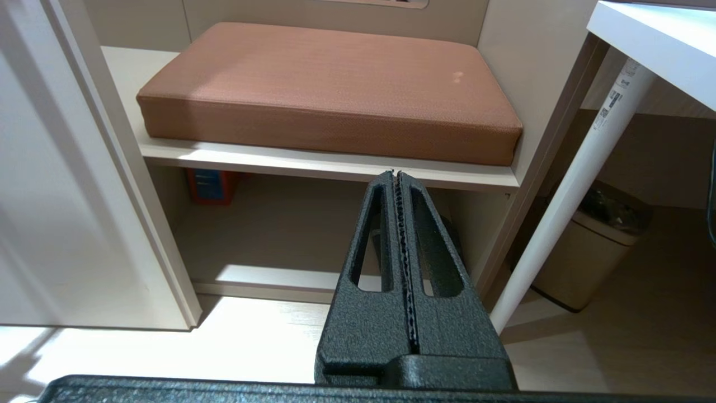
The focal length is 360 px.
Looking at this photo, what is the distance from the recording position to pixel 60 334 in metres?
0.818

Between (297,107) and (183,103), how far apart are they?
0.669ft

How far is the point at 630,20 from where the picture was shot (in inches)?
15.31

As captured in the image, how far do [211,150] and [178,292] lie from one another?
1.037ft

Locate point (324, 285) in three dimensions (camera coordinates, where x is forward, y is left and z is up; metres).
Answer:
(0.903, 0.090, -0.201)

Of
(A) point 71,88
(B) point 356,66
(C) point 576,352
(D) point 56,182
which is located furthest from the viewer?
(C) point 576,352

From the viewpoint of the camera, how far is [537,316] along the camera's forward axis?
93.3cm

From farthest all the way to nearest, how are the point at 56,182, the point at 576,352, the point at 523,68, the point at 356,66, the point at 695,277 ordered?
the point at 695,277 → the point at 576,352 → the point at 356,66 → the point at 523,68 → the point at 56,182

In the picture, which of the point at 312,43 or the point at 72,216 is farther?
the point at 312,43

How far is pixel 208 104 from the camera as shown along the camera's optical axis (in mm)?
632

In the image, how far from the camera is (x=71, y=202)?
58.5 centimetres

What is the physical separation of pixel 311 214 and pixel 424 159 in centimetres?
48.0

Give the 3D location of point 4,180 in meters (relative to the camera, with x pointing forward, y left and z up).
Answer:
(0.556, 0.556, 0.039)

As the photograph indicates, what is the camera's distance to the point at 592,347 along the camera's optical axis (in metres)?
0.880

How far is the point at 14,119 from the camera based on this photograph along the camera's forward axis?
1.606ft

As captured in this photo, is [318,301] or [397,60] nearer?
[397,60]

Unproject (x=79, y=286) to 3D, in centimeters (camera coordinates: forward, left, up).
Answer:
(72.8, 57.5, -16.6)

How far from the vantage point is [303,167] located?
647mm

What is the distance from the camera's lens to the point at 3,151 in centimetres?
52.4

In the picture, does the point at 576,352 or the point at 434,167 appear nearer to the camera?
the point at 434,167

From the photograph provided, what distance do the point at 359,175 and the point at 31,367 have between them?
32.13 inches

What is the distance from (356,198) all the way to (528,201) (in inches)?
22.23

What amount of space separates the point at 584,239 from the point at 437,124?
48.5 centimetres
